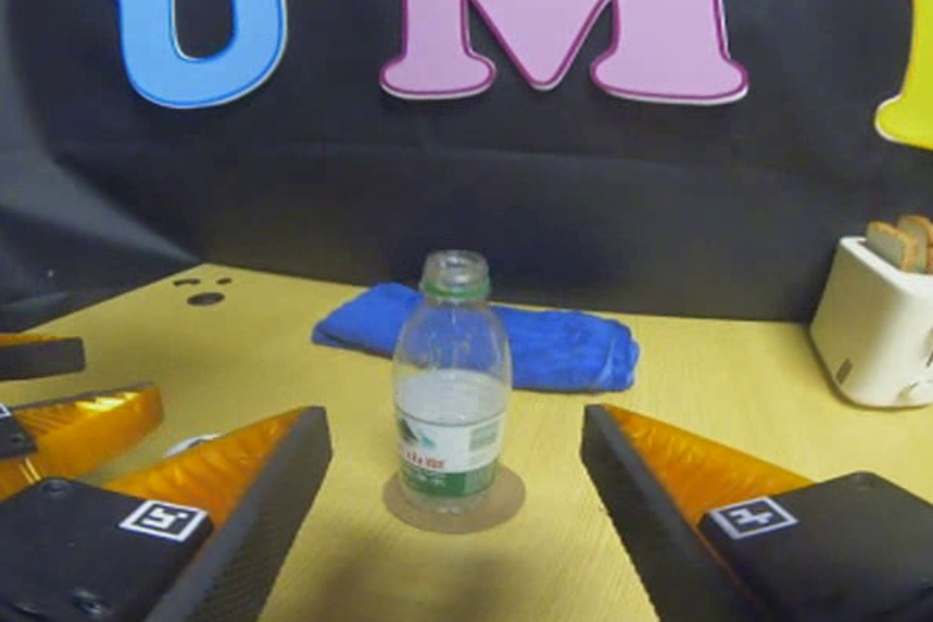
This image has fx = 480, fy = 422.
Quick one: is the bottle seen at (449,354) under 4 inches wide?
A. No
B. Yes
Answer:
B.
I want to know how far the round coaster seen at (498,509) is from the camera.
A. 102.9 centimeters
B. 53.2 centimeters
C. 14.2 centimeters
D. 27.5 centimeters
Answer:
D.
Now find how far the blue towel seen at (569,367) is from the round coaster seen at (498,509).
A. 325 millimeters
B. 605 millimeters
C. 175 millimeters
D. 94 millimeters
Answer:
C.
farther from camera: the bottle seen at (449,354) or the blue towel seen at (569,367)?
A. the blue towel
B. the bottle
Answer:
A.
